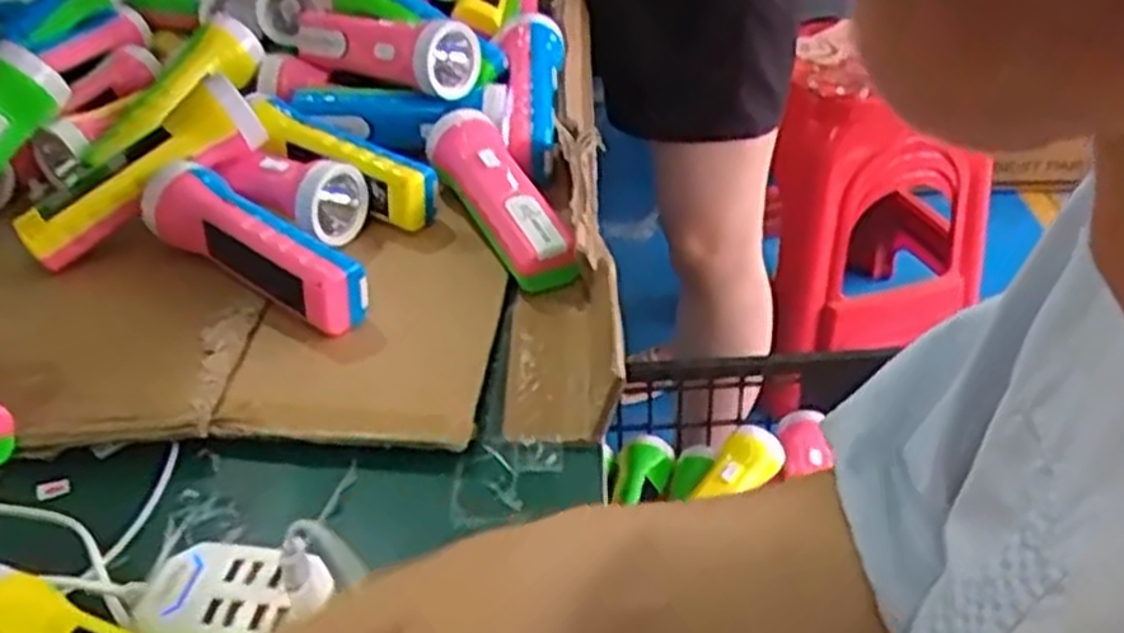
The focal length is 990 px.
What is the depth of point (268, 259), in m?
0.577
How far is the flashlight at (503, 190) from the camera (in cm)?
65.1
